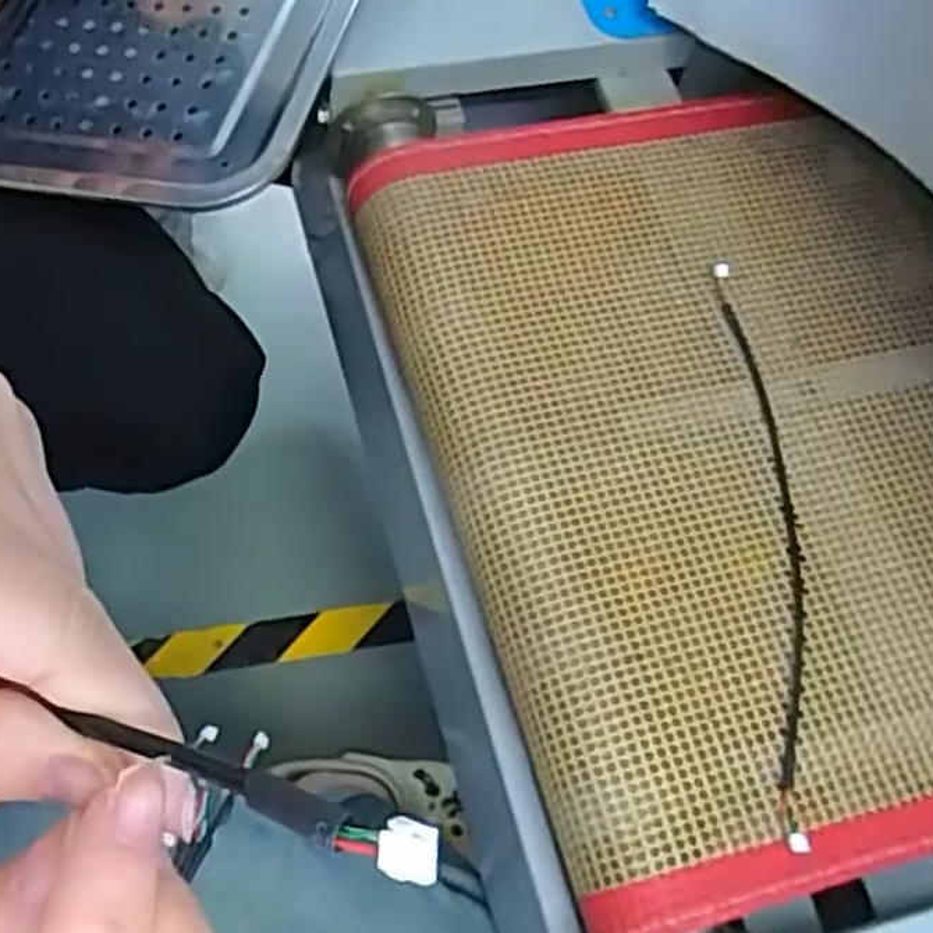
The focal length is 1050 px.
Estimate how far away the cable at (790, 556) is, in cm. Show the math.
Endpoints: (729, 263), (808, 852)
Physical span ~ 26.9 cm
Span in pixels = sqrt((808 - 729)**2 + (852 - 263)**2) = 594 px
Depth = focal length * physical span / span in pixels = 1050 * 26.9 / 594 = 47.6 cm
